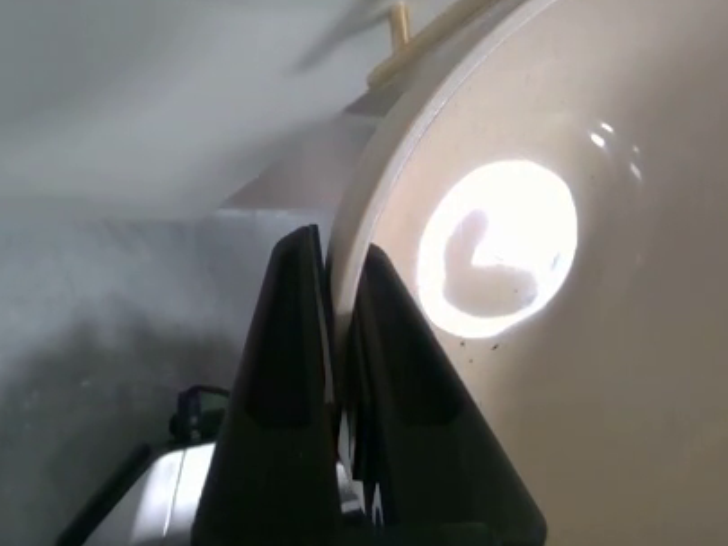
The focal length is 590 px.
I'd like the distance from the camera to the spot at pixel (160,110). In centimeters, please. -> about 39.6cm
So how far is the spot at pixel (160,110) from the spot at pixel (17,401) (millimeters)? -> about 486mm
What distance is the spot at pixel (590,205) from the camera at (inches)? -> about 7.3in
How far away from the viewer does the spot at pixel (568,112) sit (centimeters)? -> about 16.4cm
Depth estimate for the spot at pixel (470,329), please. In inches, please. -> about 7.3in
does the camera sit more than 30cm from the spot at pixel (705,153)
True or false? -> false
